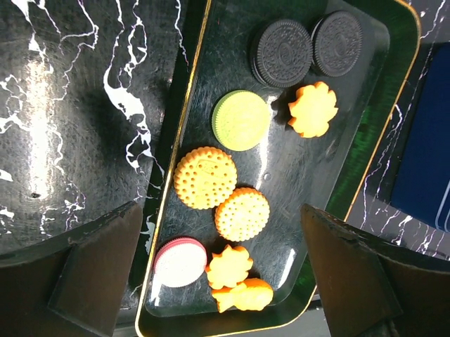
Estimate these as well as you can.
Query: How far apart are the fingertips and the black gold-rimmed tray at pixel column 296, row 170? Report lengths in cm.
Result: About 11.9 cm.
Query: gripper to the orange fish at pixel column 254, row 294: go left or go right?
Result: Right.
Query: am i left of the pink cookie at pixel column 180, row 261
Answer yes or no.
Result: No.
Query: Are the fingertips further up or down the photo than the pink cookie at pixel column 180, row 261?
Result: Up.
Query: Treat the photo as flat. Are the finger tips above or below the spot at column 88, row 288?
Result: Above.
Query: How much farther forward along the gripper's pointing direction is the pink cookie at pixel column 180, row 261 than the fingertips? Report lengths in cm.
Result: About 0.7 cm.
